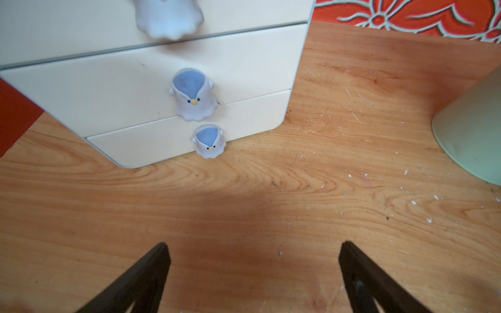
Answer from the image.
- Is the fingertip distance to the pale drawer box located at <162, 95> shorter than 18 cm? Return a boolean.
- true
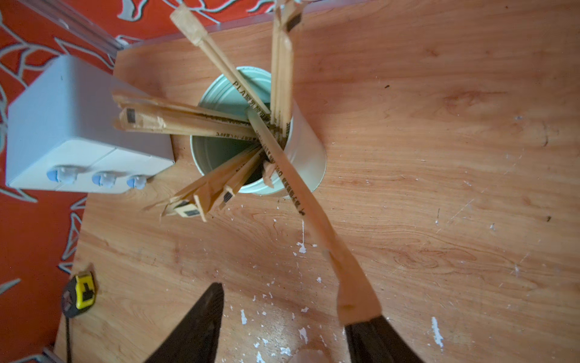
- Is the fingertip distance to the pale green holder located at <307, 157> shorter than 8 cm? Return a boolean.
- false
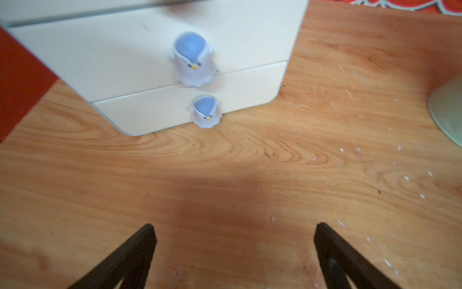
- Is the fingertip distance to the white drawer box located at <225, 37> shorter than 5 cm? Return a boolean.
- false
